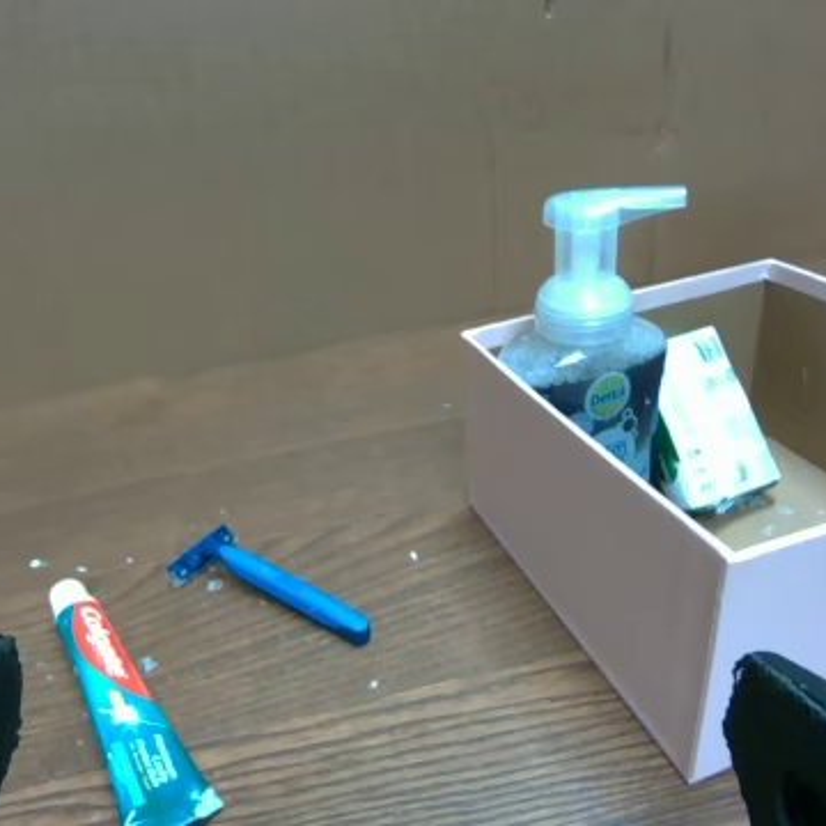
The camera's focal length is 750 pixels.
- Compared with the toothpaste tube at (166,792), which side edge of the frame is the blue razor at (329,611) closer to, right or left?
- right
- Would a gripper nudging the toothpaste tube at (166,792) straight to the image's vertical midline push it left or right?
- right
